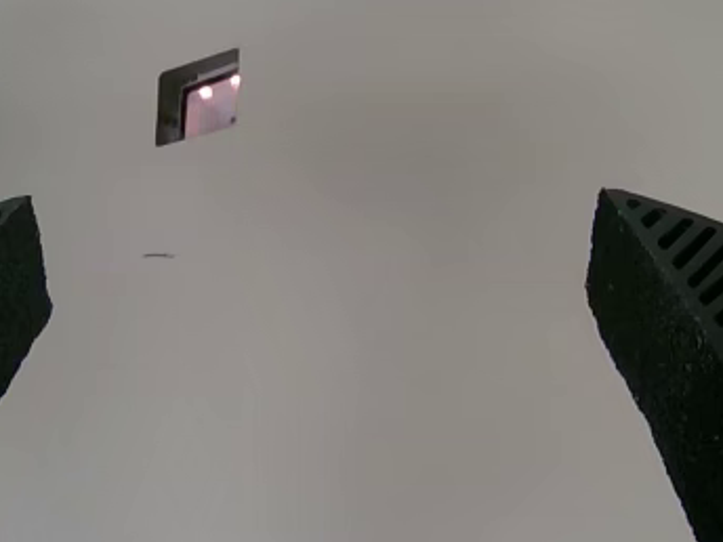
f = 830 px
How far is pixel (3,459) from where the picture was taken, in cm? About 50.8 centimetres.
How far is pixel (354,51) from where the picture was taken, in cm? About 44.7 centimetres.
How far is pixel (114,360) from where the picture was taken, in cm? About 48.2 centimetres.
How far is pixel (526,122) from where the picture was taken, in cm? About 39.0 centimetres.
